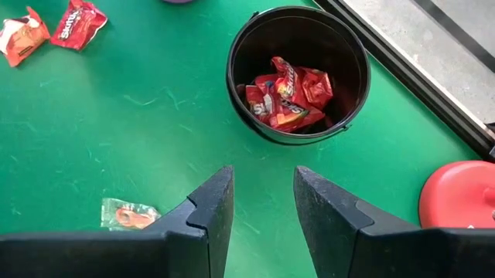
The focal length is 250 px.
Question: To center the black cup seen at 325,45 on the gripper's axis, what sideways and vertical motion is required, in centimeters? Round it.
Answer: Right: 8 centimeters, up: 5 centimeters

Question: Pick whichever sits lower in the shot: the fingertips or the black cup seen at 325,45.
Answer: The fingertips

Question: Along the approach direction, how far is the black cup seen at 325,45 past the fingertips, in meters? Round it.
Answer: 0.23 meters

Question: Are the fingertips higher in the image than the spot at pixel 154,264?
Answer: Yes

